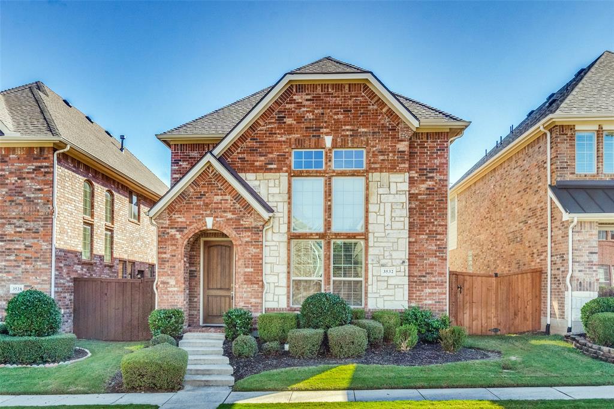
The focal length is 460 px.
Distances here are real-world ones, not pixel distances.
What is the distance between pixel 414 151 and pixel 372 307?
14.7ft

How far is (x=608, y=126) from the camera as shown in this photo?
1312cm

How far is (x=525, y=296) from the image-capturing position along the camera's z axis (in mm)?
13688

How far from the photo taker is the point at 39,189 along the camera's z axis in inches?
511

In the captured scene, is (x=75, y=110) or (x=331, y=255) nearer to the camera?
(x=331, y=255)

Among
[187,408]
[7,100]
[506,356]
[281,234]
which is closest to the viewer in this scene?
[187,408]

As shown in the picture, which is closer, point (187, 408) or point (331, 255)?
point (187, 408)

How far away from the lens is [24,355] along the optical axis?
10539 mm

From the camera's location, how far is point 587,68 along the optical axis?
15.9 meters

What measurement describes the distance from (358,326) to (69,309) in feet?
27.8

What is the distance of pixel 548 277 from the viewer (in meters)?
13.2

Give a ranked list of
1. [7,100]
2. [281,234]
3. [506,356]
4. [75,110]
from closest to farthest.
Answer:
[506,356] → [281,234] → [7,100] → [75,110]

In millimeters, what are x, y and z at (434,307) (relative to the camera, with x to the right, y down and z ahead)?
(3423, 2763, 12438)

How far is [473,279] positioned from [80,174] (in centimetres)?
1242

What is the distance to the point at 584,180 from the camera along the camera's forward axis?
13.1m

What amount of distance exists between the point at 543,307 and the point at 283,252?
7.69m

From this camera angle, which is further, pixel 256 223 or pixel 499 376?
pixel 256 223

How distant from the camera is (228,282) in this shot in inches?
514

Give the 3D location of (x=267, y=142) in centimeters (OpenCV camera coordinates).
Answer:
(-110, -173, 1291)

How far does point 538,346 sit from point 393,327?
3607 mm

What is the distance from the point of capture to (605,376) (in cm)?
896

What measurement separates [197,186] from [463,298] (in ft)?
26.8

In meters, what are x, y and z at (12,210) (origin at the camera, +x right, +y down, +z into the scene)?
(-8.25, 0.16, 12.98)
